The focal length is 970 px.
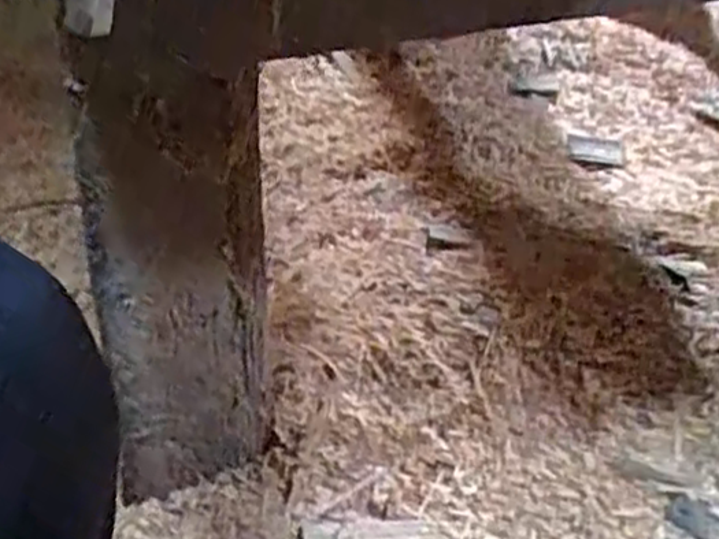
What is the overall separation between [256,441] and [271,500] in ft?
0.143

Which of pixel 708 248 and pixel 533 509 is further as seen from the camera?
pixel 708 248

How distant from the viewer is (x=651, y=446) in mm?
760

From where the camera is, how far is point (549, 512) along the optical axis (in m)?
0.719

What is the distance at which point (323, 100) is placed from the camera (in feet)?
3.983

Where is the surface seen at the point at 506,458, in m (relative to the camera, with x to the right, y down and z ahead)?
(0.110, 0.143, 0.743)

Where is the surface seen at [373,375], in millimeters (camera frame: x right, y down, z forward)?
(10, 81, 750)

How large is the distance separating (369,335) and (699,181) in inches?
19.90

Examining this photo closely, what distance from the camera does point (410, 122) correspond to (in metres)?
1.122

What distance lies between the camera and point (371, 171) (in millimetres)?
1030

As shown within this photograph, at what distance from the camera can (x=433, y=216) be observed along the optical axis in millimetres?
918

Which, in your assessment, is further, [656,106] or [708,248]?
[656,106]

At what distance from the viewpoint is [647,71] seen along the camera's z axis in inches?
51.95

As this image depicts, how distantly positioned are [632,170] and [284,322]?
1.651ft

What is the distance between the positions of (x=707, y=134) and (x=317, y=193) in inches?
19.18

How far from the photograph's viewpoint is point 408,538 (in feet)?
2.262

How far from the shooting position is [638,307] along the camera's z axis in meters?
0.850

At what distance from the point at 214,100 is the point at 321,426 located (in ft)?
0.887

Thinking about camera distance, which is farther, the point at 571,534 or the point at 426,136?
the point at 426,136

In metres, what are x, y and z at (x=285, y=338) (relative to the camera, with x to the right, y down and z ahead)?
(-0.058, 0.054, 0.768)

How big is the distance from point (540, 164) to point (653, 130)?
0.204 meters

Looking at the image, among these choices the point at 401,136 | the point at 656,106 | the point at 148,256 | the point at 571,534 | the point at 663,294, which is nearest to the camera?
the point at 148,256

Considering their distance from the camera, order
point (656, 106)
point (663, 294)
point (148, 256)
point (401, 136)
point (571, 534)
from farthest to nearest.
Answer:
point (656, 106) → point (401, 136) → point (663, 294) → point (571, 534) → point (148, 256)
